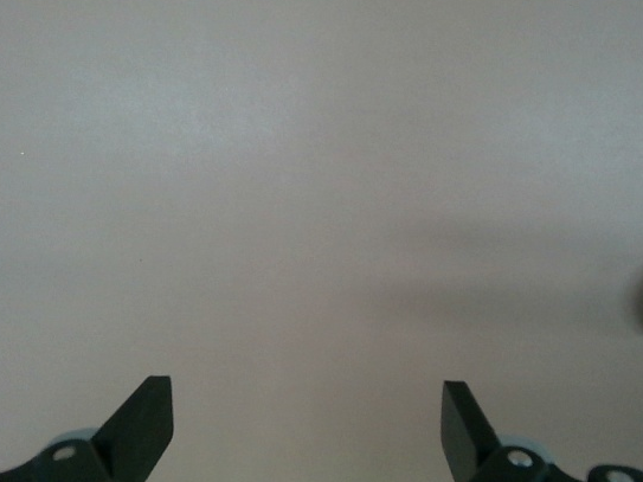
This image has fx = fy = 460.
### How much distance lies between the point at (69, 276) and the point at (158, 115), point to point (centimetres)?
25.4 cm

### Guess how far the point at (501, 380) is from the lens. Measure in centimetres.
64.4 cm

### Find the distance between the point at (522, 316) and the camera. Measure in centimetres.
63.0 cm

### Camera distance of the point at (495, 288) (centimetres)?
62.5 cm

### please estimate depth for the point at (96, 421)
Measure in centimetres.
66.9 cm

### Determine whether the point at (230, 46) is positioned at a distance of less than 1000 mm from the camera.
Yes

